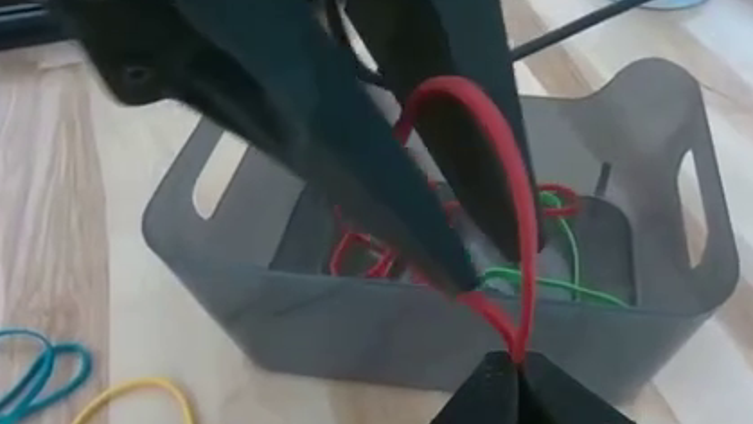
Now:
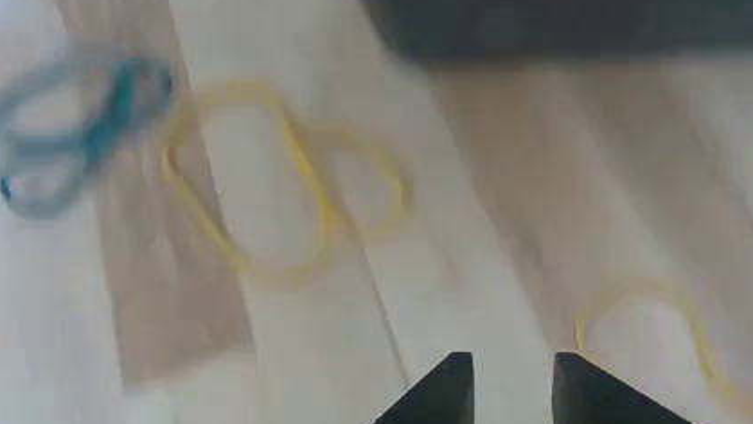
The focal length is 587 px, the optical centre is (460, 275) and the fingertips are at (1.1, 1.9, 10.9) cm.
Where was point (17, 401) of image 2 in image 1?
out of view
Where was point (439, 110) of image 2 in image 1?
[332, 413]
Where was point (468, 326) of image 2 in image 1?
out of view
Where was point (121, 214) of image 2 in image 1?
out of view
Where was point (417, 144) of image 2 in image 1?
out of view
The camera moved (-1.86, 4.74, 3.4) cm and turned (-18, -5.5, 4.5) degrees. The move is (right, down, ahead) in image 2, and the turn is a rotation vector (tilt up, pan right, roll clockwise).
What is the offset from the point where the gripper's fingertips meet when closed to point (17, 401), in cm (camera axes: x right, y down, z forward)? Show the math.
In image 1: out of view, so can't triangulate
Depth ≈ 19.4 cm
Right of the camera ≈ -14.9 cm
Down from the camera ≈ 4.2 cm
From the fingertips = (right, down, depth) - fingertips = (-14.9, 4.2, 19.4) - (1.1, 1.9, 10.9) = (-16.0, 2.3, 8.5) cm
Between the fingers? no
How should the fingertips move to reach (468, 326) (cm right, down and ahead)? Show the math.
In image 1: out of view, so can't triangulate
Depth ≈ 18.8 cm
Right of the camera = (x - centre x) · depth / focal length = (468 - 460) · 18.8 / 587 = 0.3 cm
Down from the camera = (y - centre y) · depth / focal length = (326 - 275) · 18.8 / 587 = 1.6 cm
From the fingertips = (right, down, depth) - fingertips = (0.3, 1.6, 18.8) - (1.1, 1.9, 10.9) = (-0.8, -0.3, 7.9) cm
Between the fingers? no
